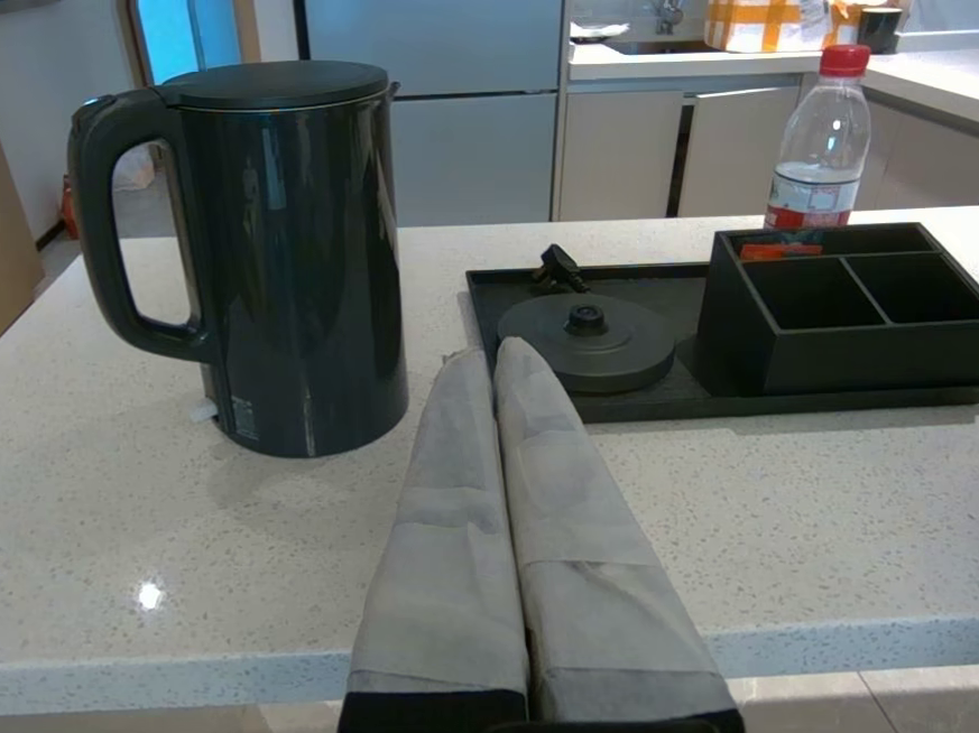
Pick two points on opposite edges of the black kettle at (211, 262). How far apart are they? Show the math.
True size ~ 18.0 cm
Endpoints: (88, 267), (396, 255)
Size in pixels = sqrt((396 - 88)**2 + (267 - 255)**2) = 308 px
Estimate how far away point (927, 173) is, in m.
1.65
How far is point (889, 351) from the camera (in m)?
0.51
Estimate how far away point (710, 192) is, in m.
2.18
